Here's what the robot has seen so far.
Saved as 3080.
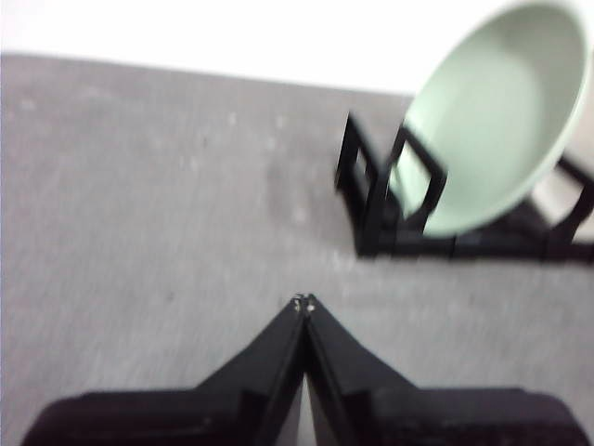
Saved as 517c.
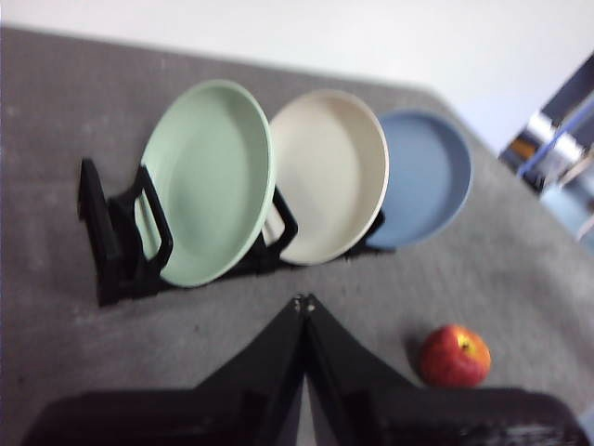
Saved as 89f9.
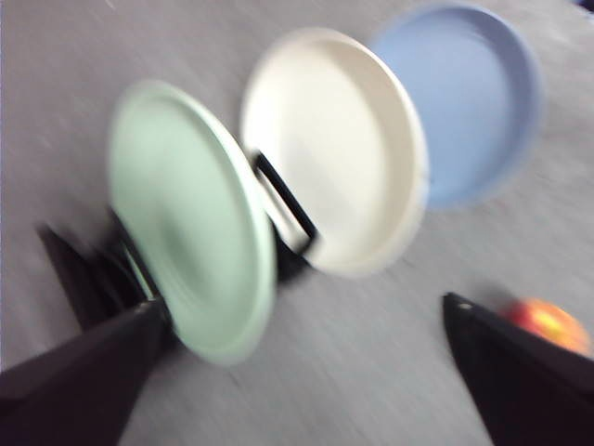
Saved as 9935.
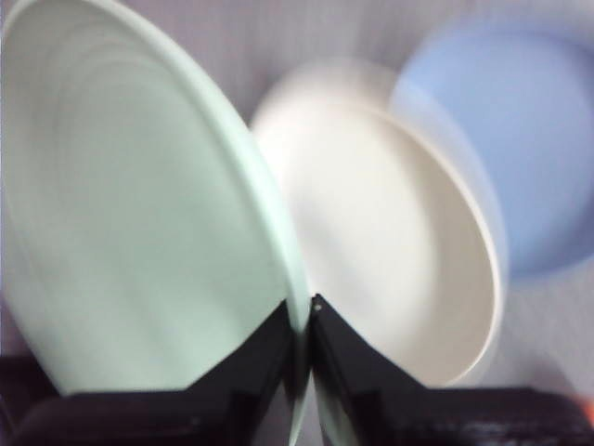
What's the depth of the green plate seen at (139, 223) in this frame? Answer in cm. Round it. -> 17 centimetres
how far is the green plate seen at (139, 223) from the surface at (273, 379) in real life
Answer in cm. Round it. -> 11 centimetres
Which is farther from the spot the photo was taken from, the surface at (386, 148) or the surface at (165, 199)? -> The surface at (386, 148)
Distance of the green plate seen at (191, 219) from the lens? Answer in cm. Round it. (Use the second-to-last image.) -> 32 centimetres
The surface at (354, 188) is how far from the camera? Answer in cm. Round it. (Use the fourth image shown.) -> 28 centimetres
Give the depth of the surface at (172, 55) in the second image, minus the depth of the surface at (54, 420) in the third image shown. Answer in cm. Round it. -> 62 centimetres
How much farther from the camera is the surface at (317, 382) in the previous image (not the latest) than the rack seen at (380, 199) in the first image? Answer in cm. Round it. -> 7 centimetres
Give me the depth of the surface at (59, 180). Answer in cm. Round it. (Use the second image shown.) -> 46 centimetres
